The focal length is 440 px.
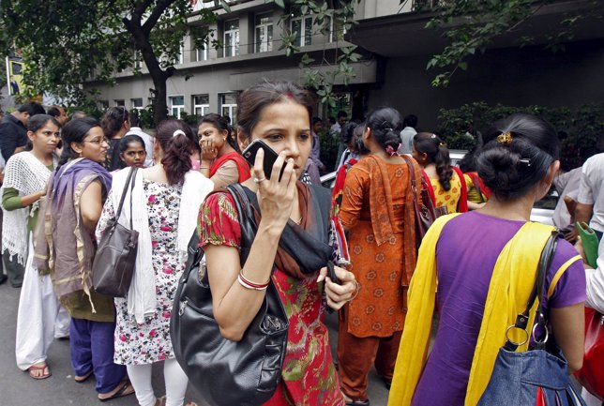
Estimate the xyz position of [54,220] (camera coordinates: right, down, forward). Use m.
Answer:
(-1.67, 0.12, 2.95)

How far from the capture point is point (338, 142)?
39.0ft

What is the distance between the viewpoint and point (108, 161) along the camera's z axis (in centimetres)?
418

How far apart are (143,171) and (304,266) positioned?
60.3 inches

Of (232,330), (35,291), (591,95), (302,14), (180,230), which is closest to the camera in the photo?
(232,330)

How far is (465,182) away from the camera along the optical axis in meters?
3.61

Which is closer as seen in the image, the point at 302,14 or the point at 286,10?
the point at 302,14

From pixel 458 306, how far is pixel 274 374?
0.72 metres

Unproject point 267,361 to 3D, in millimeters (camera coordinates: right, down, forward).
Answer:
(-95, 441, 1214)

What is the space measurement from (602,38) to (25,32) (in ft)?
38.0

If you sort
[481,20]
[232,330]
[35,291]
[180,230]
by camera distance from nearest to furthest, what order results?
[232,330] → [180,230] → [35,291] → [481,20]

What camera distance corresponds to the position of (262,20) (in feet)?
54.4

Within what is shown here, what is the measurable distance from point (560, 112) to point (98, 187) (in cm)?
808

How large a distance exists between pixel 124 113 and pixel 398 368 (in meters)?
3.77

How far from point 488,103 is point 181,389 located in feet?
33.7

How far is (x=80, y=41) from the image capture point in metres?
10.6

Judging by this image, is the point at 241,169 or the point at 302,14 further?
the point at 302,14

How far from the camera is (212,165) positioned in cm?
365

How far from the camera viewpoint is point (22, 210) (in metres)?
3.87

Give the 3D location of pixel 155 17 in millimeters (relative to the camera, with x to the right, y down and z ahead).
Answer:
(-3328, -4211, 9883)

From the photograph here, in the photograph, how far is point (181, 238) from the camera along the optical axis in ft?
8.09

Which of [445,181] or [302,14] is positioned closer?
[445,181]

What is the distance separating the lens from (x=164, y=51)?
13.2 metres
